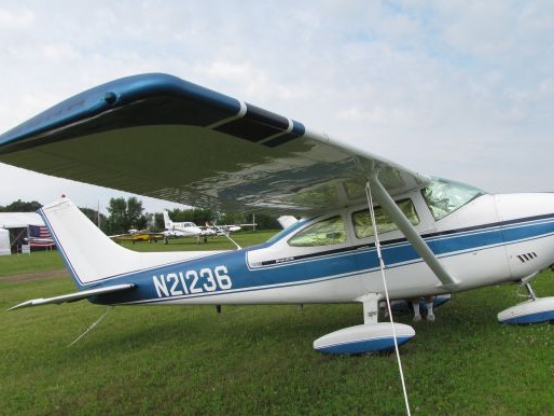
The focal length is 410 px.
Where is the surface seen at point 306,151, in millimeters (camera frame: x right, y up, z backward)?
(248, 467, -3396)

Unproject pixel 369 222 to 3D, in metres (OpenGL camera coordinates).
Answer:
(1.27, -0.20, -5.57)

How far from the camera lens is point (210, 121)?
249cm

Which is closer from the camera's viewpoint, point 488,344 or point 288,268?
point 488,344

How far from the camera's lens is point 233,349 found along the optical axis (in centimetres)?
596

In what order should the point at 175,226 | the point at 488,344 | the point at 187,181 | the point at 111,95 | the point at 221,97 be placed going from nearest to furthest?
the point at 111,95
the point at 221,97
the point at 187,181
the point at 488,344
the point at 175,226

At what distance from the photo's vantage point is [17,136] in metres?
2.22

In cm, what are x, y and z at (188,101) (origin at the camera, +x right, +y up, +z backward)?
(-46, 56, -219)

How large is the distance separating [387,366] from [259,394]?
145 centimetres

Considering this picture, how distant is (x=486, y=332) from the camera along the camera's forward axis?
525 centimetres

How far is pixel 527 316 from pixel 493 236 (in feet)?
3.80

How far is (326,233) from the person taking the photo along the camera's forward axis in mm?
5817

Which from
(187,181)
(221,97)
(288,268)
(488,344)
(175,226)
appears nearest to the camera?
(221,97)

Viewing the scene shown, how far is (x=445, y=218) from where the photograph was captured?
5.29 metres

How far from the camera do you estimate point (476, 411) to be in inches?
127

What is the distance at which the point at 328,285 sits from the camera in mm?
5676

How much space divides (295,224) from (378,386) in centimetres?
274

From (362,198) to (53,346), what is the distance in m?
5.77

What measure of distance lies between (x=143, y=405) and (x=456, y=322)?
4436 millimetres

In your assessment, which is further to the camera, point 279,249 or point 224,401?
point 279,249

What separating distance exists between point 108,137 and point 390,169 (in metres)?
3.03

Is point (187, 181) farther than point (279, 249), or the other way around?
point (279, 249)

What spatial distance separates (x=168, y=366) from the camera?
5424 millimetres
